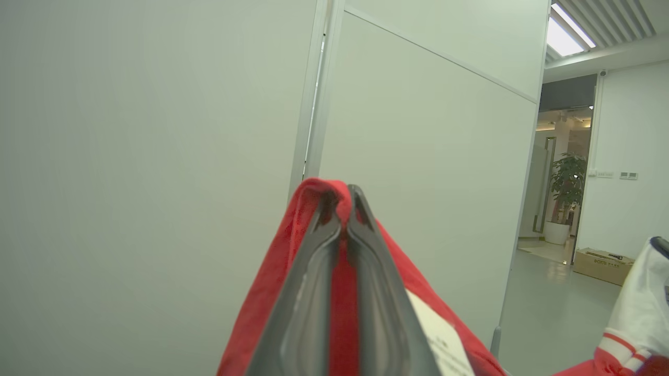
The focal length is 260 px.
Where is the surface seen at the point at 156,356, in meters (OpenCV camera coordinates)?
(-0.346, 0.348, 0.481)

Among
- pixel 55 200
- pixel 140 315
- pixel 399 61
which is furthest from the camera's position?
pixel 399 61

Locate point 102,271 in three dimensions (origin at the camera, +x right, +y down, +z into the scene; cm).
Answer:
(-37.9, 15.1, 40.4)

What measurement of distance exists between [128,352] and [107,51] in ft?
1.719

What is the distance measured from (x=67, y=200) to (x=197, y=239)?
0.648 ft

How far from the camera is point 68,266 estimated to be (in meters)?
0.378

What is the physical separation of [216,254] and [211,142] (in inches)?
8.47

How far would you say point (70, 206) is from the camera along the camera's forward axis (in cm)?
36.5

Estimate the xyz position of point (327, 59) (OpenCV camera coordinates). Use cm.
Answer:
(-1.2, -24.7, 52.3)

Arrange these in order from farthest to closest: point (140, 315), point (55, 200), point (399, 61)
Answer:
1. point (399, 61)
2. point (140, 315)
3. point (55, 200)

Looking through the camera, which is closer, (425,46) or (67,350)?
(67,350)

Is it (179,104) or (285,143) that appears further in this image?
(285,143)

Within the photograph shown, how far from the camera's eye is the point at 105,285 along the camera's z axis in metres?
0.412

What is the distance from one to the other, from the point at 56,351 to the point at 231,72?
1.817ft

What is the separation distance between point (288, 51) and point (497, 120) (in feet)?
2.174

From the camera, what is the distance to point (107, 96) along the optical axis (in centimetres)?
36.5

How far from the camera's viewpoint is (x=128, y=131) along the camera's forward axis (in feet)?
1.266

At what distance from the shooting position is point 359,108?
1.895ft

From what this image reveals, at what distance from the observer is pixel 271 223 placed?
53.4 centimetres

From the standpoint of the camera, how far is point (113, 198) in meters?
0.393

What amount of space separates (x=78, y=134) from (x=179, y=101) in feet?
0.478

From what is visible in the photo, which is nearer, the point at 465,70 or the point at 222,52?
the point at 222,52

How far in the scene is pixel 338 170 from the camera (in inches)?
22.79
